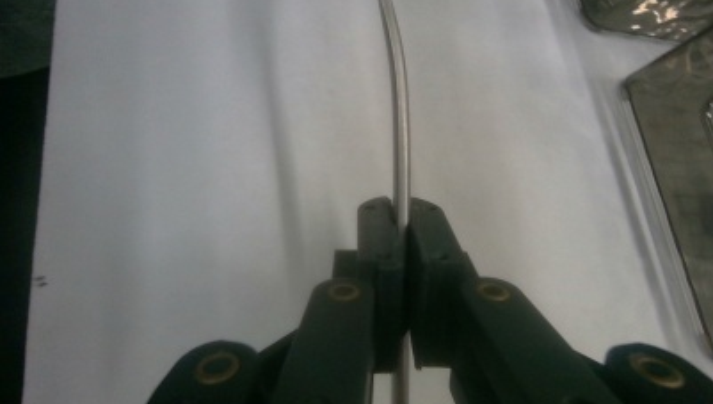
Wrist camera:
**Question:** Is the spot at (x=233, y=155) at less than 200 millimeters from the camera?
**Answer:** yes

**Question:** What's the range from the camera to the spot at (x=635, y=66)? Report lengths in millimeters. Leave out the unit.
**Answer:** 219

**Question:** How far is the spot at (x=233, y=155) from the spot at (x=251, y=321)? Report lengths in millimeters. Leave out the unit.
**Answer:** 54

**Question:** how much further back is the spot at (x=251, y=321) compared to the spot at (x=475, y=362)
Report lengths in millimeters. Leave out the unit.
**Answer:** 53

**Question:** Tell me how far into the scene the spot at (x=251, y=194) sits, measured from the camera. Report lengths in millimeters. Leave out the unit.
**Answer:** 128

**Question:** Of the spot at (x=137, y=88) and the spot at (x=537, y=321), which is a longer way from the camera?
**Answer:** spot at (x=137, y=88)

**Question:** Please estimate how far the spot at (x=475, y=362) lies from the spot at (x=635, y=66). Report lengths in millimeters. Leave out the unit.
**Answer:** 234

